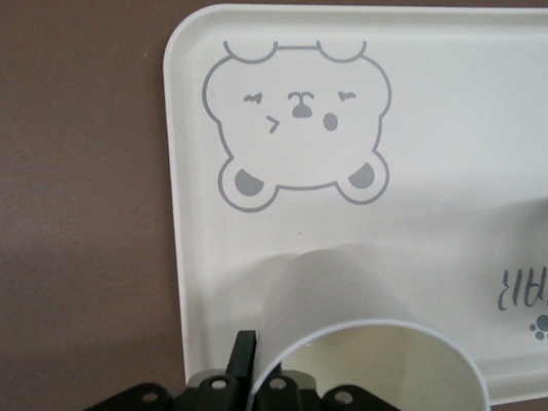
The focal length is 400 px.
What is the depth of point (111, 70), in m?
0.201
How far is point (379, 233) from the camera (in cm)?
22.0
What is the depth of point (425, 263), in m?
0.224
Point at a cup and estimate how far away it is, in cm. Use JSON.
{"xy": [335, 326], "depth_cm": 12.1}
